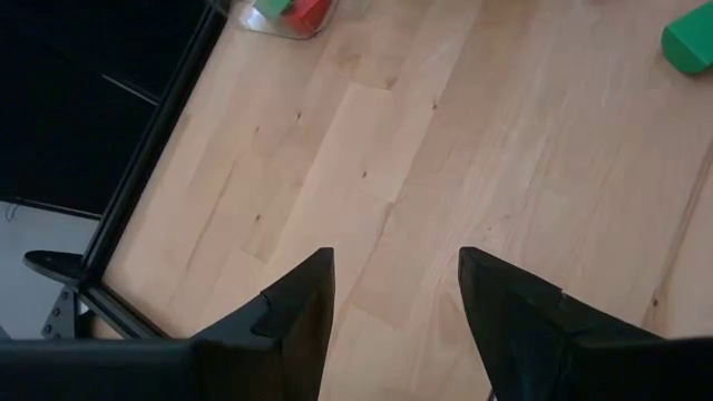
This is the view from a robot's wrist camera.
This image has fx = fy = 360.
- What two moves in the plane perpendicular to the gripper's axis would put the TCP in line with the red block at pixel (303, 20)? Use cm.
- left 7.0cm / up 10.8cm
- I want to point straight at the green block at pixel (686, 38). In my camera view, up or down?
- up
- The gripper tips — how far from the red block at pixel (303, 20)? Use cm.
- approximately 34.5cm
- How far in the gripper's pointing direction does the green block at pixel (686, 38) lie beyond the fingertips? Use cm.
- approximately 16.8cm
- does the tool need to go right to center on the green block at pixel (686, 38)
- yep
